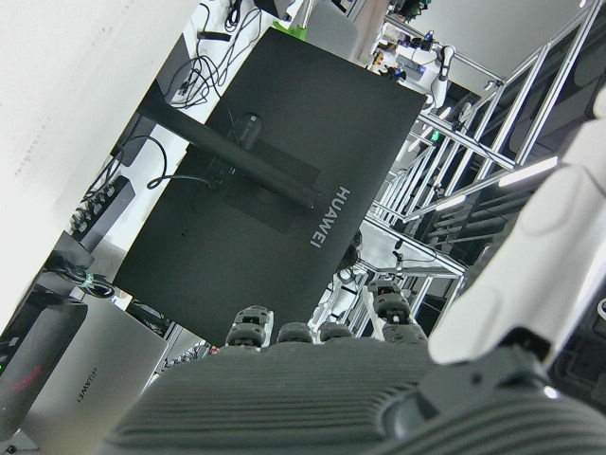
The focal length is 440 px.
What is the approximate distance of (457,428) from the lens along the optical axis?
7.5 cm

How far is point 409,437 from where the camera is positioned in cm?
8.1

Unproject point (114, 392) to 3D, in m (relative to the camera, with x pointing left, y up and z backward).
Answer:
(0.363, -0.310, -0.838)

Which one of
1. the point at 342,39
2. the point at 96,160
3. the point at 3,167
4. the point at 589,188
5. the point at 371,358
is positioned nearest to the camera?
the point at 589,188

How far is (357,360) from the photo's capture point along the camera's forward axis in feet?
0.36

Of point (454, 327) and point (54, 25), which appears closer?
point (454, 327)

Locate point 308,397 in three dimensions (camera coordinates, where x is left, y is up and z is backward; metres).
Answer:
(-0.001, -0.036, -0.095)

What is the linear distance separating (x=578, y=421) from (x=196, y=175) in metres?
0.71

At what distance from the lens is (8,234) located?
0.45m

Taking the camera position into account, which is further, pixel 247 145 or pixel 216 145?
pixel 247 145

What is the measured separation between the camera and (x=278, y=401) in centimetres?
9.4

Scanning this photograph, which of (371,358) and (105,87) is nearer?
(371,358)

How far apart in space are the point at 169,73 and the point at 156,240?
268mm

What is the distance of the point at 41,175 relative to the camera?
0.45 metres

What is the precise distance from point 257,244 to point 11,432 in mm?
549

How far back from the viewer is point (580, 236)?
0.08 metres

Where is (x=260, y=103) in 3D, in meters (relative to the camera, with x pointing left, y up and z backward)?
(0.075, 0.218, -0.755)

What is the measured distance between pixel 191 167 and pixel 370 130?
30.6 centimetres

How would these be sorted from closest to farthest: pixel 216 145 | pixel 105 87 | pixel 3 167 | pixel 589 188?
1. pixel 589 188
2. pixel 3 167
3. pixel 105 87
4. pixel 216 145

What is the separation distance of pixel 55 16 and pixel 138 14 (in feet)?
0.39

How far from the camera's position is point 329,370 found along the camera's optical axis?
0.10m

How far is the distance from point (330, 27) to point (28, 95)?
1737 mm

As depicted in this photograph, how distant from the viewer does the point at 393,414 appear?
0.09 metres
